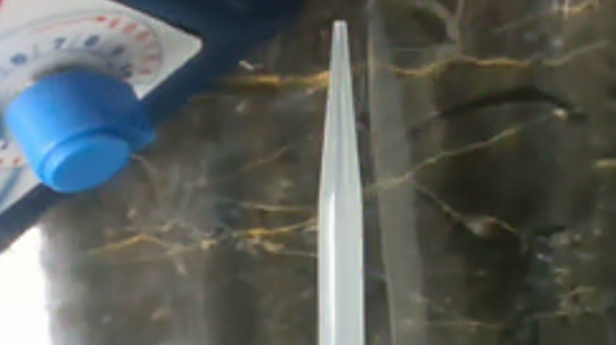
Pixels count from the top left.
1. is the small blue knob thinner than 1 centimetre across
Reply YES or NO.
NO
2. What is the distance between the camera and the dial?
Estimated at 21.6 centimetres.
